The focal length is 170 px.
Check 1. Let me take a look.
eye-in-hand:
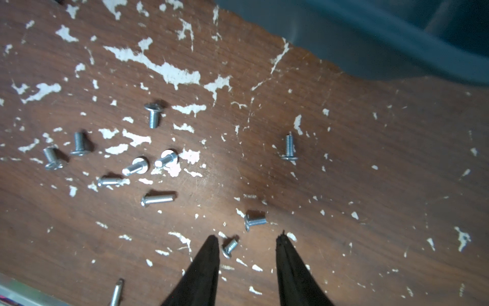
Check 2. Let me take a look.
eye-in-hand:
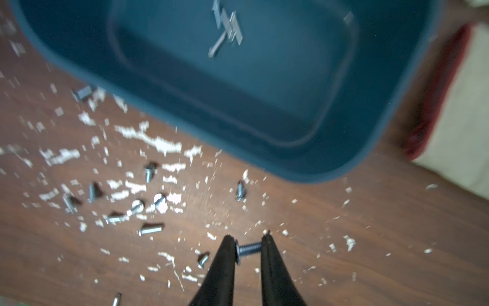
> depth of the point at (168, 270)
0.193m
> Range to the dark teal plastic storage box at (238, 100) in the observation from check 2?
0.170m
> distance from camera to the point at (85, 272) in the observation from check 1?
0.152m
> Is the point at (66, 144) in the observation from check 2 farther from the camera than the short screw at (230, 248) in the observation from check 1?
yes
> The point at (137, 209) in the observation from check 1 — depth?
0.137m
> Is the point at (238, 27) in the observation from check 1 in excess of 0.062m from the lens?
yes
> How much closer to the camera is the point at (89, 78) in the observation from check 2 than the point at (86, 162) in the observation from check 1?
0.028m
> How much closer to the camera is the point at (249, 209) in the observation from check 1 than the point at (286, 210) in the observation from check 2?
0.059m
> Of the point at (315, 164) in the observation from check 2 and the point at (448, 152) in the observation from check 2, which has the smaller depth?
the point at (315, 164) in the observation from check 2
